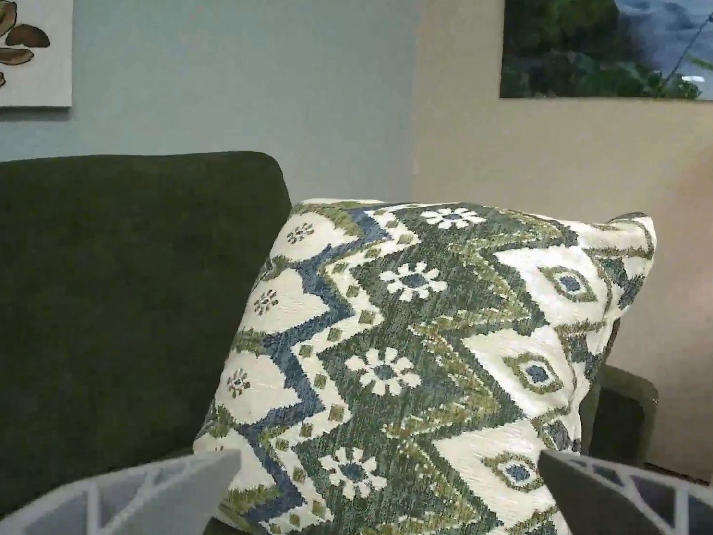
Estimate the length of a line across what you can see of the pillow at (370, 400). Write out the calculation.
Actual span ≈ 33.2 cm
Endpoints: (224, 367), (577, 447)
Apparent span = sqrt((577 - 224)^2 + (447 - 367)^2) = 362 px
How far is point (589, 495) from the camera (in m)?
0.093
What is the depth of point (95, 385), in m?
0.563
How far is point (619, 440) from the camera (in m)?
0.633
